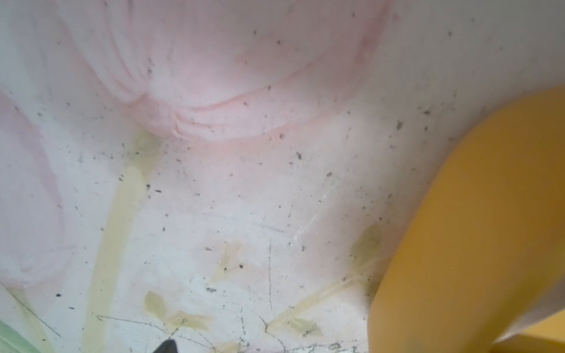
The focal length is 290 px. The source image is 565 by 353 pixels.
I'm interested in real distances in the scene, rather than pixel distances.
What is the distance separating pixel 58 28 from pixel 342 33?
0.093 m

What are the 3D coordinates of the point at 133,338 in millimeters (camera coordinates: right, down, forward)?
(-86, 89, 173)

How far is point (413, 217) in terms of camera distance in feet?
0.403

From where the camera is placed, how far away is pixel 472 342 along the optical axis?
2.45 inches

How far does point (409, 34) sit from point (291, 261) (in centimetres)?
9.9

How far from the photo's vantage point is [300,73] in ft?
0.336

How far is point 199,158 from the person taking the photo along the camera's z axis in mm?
119

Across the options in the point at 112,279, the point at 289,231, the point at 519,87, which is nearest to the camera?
the point at 519,87

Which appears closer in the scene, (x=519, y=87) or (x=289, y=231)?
(x=519, y=87)

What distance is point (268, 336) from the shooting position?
0.164m

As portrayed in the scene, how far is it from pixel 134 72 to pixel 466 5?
0.361ft

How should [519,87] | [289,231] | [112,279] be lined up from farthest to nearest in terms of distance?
[112,279], [289,231], [519,87]

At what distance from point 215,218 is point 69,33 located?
7.9 cm

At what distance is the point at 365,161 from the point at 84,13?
10.6 centimetres

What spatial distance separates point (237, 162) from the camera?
119 millimetres

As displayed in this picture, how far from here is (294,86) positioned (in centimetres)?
10.4

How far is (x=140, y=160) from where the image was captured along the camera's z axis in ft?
0.400

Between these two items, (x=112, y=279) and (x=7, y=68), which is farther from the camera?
(x=112, y=279)

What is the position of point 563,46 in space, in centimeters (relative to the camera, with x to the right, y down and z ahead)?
(9.0, -3.9, 9.1)

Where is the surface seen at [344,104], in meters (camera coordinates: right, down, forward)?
(0.022, -0.024, 0.105)

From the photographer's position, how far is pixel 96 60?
0.107 m

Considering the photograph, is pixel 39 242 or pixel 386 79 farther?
pixel 39 242

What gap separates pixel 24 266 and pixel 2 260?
0.011 meters
